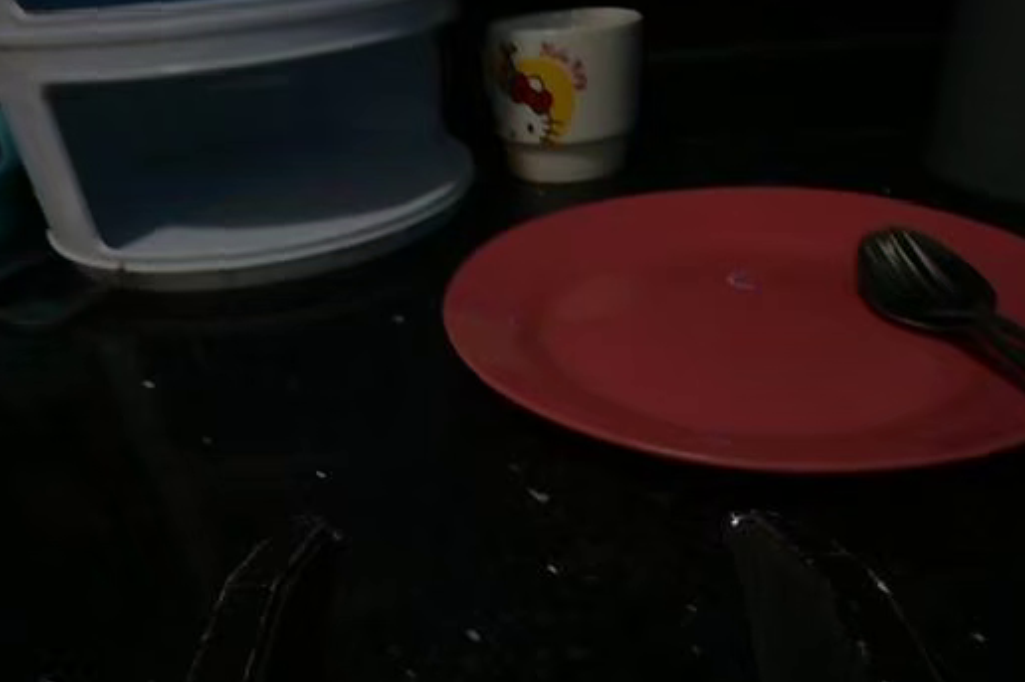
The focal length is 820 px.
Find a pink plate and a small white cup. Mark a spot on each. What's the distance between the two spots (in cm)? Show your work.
Pink plate: at (693, 325), depth ≈ 30.8 cm
Small white cup: at (562, 68), depth ≈ 42.7 cm
Offset across the image ≈ 15.5 cm
Depth offset = 42.7 − 30.8 = 11.9 cm
Distance = √(offset across the image² + depth offset²) = √(15.5² + 11.9²) = 19.5 cm
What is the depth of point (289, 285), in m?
0.382
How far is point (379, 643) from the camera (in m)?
0.196
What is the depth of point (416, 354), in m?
0.313
